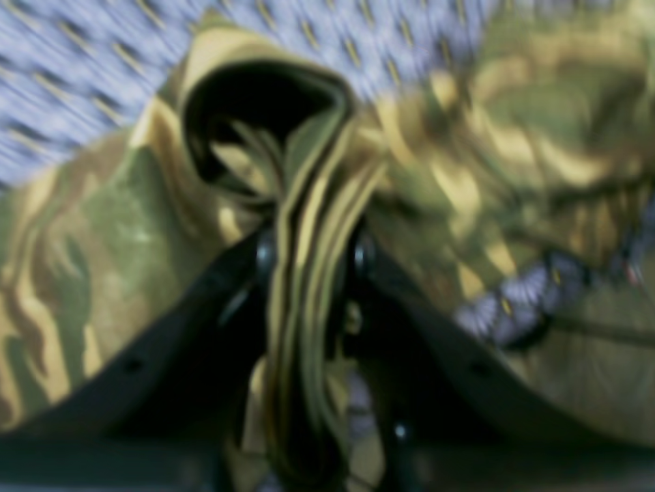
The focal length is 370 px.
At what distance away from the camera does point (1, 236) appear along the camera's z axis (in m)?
0.14

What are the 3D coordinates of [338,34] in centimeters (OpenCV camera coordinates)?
(0.5, -11.7, 20.7)

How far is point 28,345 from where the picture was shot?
14.1 cm

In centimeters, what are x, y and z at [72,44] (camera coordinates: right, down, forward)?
(-12.0, -9.5, 16.7)

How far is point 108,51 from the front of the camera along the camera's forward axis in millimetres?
171

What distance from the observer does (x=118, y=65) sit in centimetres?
17.2

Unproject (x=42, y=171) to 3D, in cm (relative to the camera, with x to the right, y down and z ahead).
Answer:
(-12.7, -3.3, 15.7)

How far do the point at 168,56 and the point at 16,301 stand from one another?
0.13m

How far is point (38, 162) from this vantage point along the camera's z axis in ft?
0.52

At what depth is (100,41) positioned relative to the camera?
17.0 cm

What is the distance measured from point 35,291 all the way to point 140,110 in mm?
94

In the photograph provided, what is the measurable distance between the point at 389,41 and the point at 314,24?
0.04m

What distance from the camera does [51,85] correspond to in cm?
16.4

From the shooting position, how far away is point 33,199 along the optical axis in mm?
150

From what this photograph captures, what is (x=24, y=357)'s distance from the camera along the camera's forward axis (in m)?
0.14

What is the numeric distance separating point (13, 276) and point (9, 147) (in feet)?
0.20

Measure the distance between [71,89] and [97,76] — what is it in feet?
0.04
